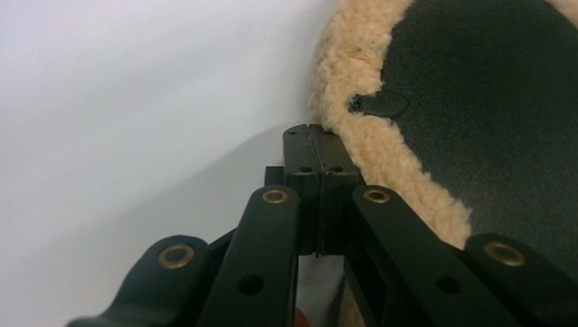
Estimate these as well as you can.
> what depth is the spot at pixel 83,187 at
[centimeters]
10.1
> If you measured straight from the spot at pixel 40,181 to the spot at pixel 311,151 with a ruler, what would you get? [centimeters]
9.2
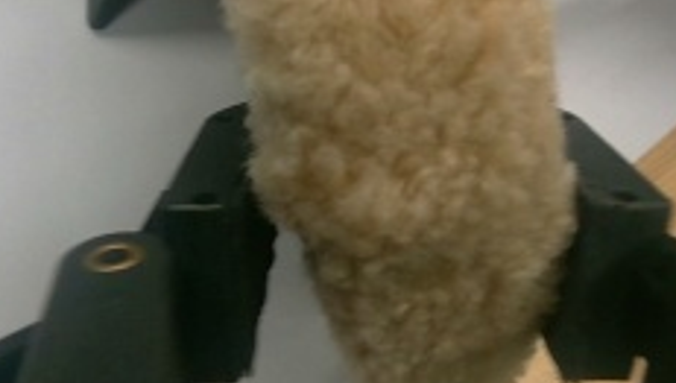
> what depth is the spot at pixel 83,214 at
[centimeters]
15.6
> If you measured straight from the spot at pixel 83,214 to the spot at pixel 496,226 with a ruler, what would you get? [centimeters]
11.2
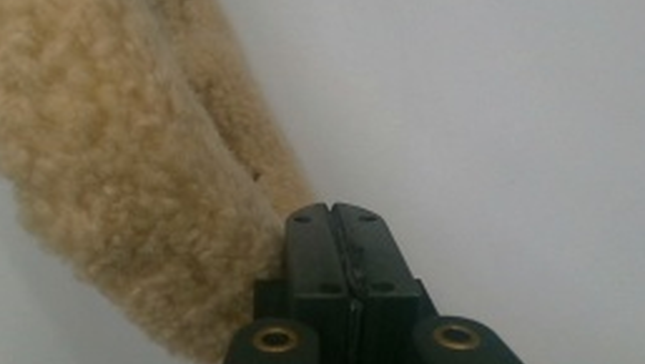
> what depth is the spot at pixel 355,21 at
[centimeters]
25.2
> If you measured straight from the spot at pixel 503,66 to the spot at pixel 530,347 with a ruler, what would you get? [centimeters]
11.9
